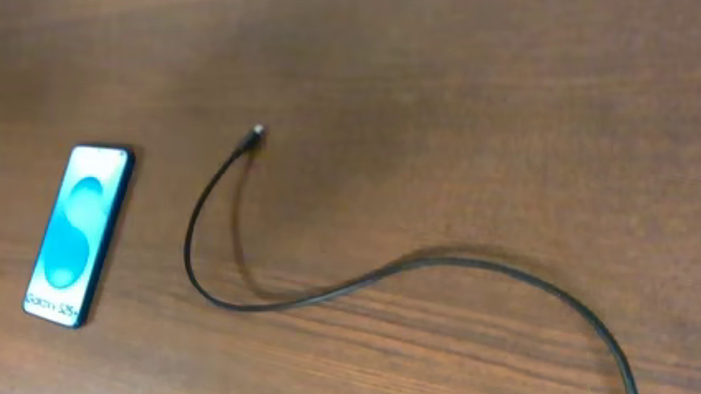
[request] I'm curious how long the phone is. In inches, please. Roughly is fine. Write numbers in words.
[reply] six inches
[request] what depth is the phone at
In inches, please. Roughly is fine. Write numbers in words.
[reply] nineteen inches
